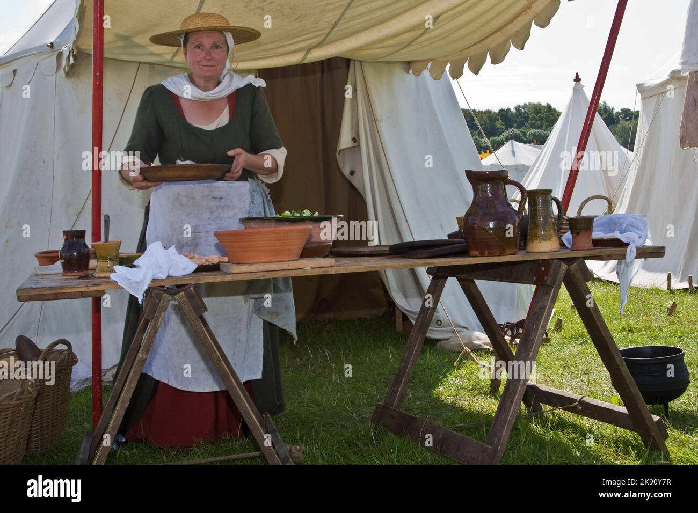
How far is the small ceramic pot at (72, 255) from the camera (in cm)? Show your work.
Edges: (74, 229), (74, 276)
Actual span ≈ 15.7 cm
Apparent span = 276 - 229 = 47 px
Focal length ≈ 680 px
Distance from the camera = focal length * actual span / apparent span = 680 * 15.7 / 47 = 227.1 cm
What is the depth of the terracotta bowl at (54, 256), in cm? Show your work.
Edges: (36, 259), (95, 252)
Actual span ≈ 24.9 cm
Apparent span = sqrt((95 - 36)^2 + (259 - 252)^2) = 59 px
Distance from the camera = focal length * actual span / apparent span = 680 * 24.9 / 59 = 287.0 cm
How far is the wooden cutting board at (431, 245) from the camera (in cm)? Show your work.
Edges: (389, 253), (462, 240)
Actual span ≈ 28.3 cm
Apparent span = sqrt((462 - 389)^2 + (253 - 240)^2) = 74 px
Distance from the camera = focal length * actual span / apparent span = 680 * 28.3 / 74 = 260.1 cm
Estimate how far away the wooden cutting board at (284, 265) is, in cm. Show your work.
Edges: (219, 269), (335, 262)
Actual span ≈ 37.4 cm
Apparent span = sqrt((335 - 219)^2 + (269 - 262)^2) = 116 px
Distance from the camera = focal length * actual span / apparent span = 680 * 37.4 / 116 = 219.2 cm
